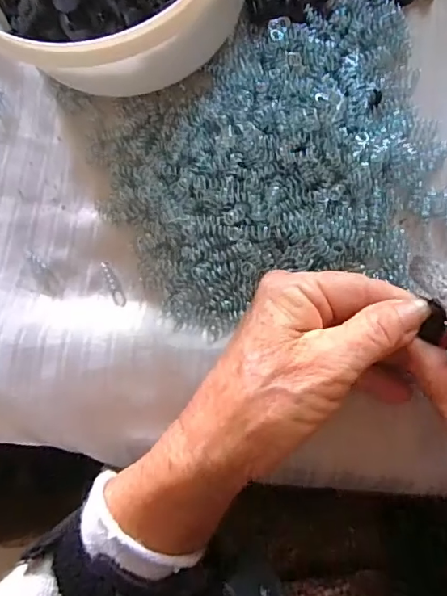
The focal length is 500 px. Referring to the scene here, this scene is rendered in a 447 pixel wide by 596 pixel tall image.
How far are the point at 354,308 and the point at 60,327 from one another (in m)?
0.162

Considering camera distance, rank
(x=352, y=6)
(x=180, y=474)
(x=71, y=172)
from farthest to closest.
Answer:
(x=71, y=172)
(x=352, y=6)
(x=180, y=474)

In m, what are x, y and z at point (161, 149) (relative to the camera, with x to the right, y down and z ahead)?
(-0.036, -0.086, 0.278)

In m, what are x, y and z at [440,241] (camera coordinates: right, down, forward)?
(0.121, -0.032, 0.270)

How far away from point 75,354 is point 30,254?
0.218 feet

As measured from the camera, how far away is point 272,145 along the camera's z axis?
0.258 metres

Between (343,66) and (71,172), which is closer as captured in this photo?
(343,66)

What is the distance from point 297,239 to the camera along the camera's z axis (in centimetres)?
26.6

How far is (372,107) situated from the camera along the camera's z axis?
0.263 metres

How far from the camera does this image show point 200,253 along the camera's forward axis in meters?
0.272

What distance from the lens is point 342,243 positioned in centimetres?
26.5

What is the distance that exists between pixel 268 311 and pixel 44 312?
5.53 inches

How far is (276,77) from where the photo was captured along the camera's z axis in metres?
0.263

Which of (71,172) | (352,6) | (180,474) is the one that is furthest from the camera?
(71,172)

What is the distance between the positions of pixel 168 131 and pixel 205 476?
181 mm

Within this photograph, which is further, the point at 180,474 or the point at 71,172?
the point at 71,172

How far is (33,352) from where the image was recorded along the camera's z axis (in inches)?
11.15

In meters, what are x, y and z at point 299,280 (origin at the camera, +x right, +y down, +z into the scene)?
(0.034, -0.009, 0.222)

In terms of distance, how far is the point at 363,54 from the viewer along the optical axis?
264 mm

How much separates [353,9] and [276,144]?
0.094m

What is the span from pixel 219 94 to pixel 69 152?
0.319 feet

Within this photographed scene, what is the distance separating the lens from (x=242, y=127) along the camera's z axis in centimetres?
26.1

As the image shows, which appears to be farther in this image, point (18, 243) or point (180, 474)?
point (18, 243)
